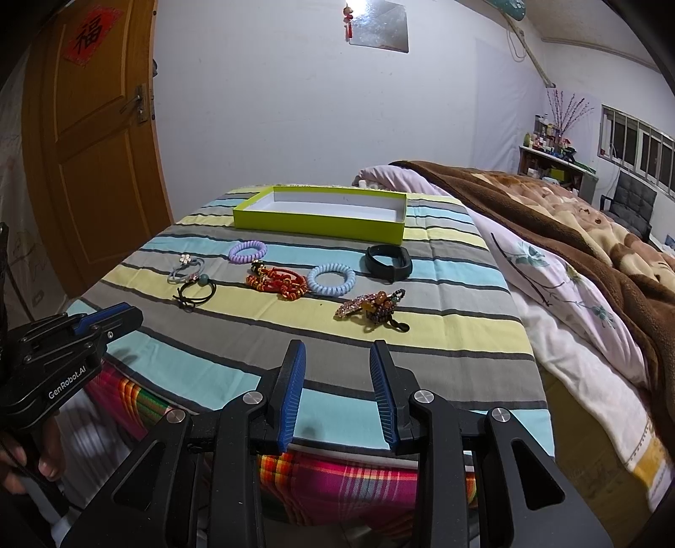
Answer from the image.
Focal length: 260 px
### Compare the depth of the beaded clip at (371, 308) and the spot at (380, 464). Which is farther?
The beaded clip at (371, 308) is deeper.

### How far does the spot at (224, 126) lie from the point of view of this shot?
Roughly 112.2 cm from the viewpoint.

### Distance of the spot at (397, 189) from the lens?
75.4 cm, roughly.

